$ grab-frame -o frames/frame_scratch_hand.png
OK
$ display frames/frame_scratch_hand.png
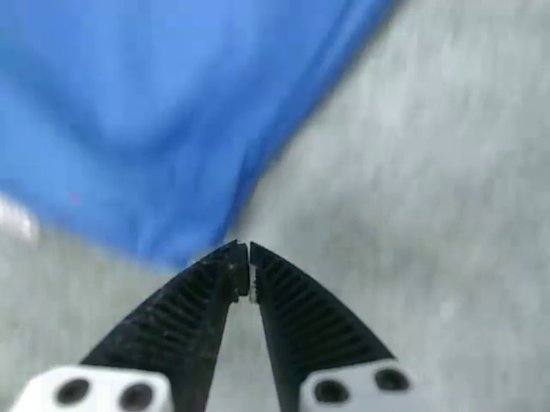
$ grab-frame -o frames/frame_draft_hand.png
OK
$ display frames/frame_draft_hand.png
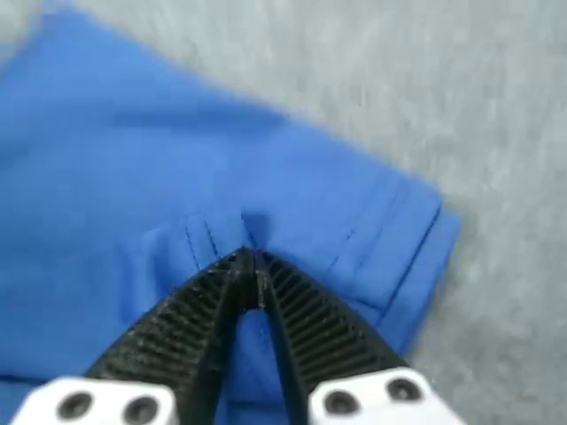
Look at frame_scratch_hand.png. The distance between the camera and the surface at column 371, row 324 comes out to 16.1 cm.
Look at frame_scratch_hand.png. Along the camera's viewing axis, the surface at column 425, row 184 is 13.7 cm out.
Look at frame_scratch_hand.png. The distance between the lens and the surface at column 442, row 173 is 13.5 cm.
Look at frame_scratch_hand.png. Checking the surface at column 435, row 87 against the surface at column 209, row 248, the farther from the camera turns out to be the surface at column 209, row 248.
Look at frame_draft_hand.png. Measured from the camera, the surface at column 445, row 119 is 15.7 cm away.
